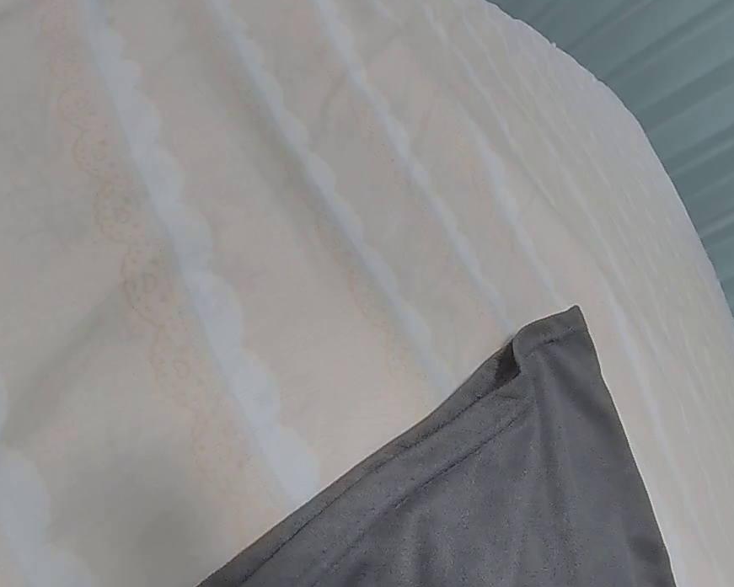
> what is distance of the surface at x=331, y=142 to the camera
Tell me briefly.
Around 22.8cm.
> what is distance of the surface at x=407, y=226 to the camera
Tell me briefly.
Around 22.9cm.
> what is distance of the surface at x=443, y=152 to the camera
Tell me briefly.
Around 29.0cm.
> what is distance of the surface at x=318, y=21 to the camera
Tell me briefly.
Around 28.0cm.
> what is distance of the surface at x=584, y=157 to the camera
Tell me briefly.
Around 49.9cm.
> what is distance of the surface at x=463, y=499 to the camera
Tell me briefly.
Around 15.4cm.
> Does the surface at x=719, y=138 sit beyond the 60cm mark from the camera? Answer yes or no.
Yes.
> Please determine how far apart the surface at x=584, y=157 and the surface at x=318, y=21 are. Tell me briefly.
Looks like 36.2cm.
